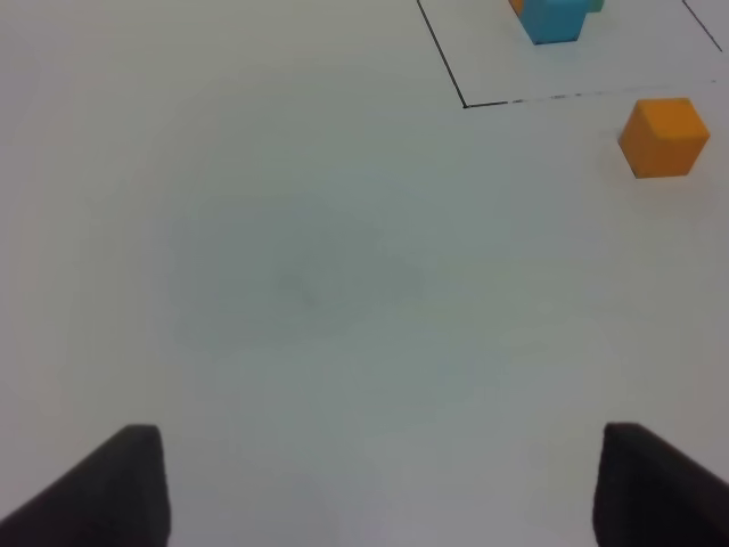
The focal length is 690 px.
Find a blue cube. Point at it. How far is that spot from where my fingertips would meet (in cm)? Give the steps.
Where the fingertips would meet: pixel (389, 446), depth ≈ 12.4 cm
Blue cube: pixel (550, 22), depth ≈ 57.4 cm
Forward = object depth − fingertip depth = 57.4 − 12.4 = 45.0 cm
Right of the fingertips ≈ 14.5 cm
Down from the fingertips ≈ -24.1 cm
Distance = √(forward² + right² + down²) = √(45.0² + 14.5² + (-24.1)²) = 53.1 cm
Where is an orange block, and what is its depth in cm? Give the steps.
Pixel: (664, 137)
Edges: (663, 100), (665, 176)
Apparent size = √((665 − 663)² + (176 − 100)²) = 76 px
Real size ≈ 5.3 cm
Depth = focal length × real size ÷ apparent size = 690 × 5.3 ÷ 76 = 48.1 cm
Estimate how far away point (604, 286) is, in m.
0.438
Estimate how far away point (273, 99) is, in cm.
52.6
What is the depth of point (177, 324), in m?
0.402
